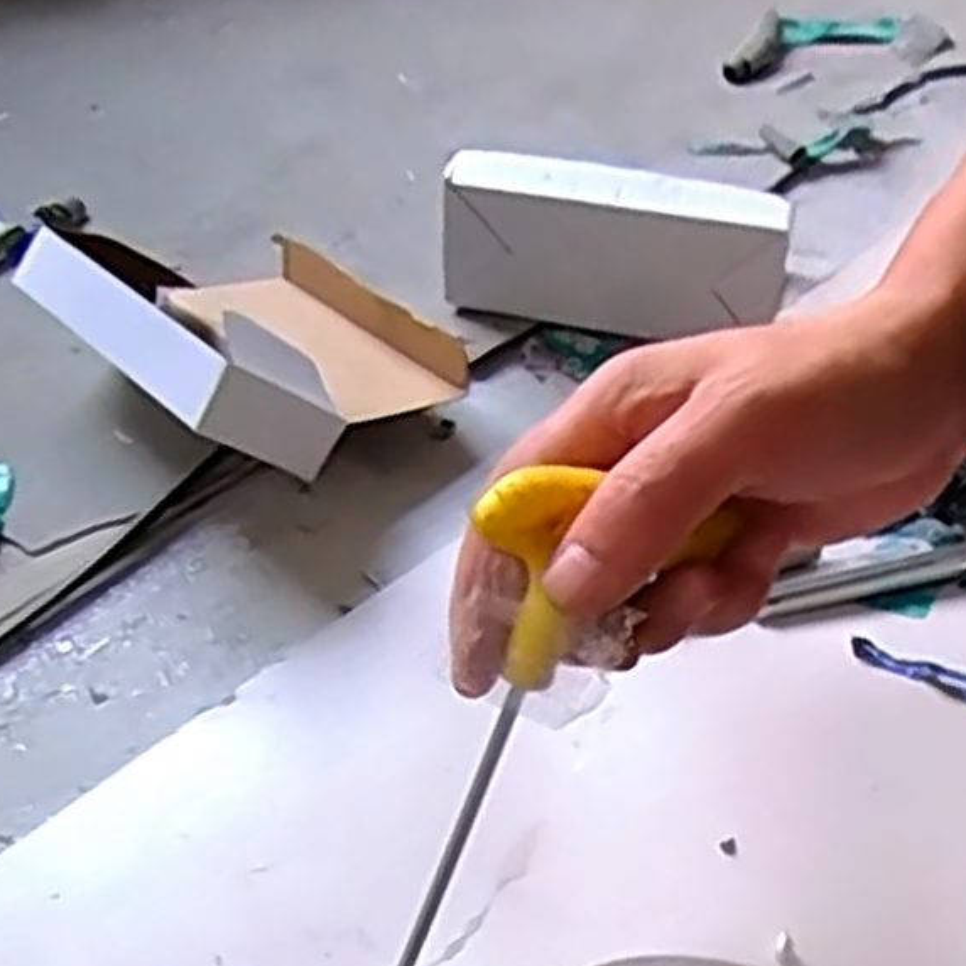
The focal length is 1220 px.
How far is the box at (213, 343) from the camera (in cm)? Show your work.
Edge pixels: (13, 271), (468, 380)
Physical size ≈ 28.7 cm
Apparent size = √((468 − 13)² + (380 − 271)²) = 468 px
Distance = focal length × physical size ÷ apparent size = 1220 × 28.7 ÷ 468 = 74.8 cm
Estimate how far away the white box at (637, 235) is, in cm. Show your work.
Edge pixels: (441, 226), (787, 279)
Physical size ≈ 22.8 cm
Apparent size = √((787 − 441)² + (279 − 226)²) = 350 px
Distance = focal length × physical size ÷ apparent size = 1220 × 22.8 ÷ 350 = 79.5 cm
